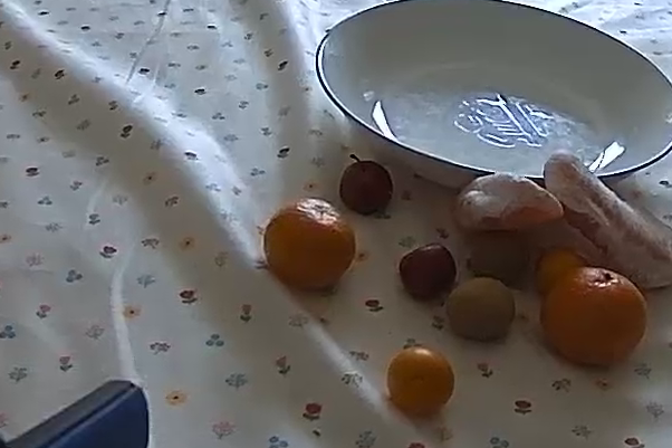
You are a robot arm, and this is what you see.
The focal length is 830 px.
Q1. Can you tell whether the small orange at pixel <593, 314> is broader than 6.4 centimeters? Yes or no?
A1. No.

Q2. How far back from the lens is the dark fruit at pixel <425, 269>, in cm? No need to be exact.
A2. 36 centimeters.

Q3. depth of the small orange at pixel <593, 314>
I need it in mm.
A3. 328 millimeters.

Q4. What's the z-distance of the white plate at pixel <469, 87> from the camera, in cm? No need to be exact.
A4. 51 centimeters.

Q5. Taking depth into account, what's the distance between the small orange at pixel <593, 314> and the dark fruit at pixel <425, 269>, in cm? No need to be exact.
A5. 7 centimeters.

